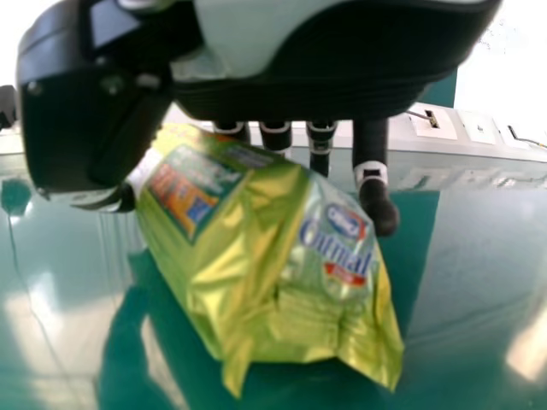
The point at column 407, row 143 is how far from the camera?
The depth is 59.2 centimetres.
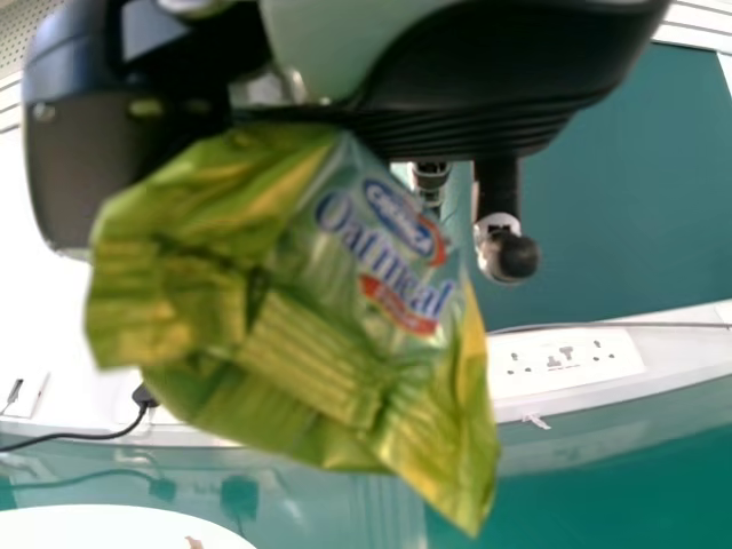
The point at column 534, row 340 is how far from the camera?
The depth is 56.9 centimetres.
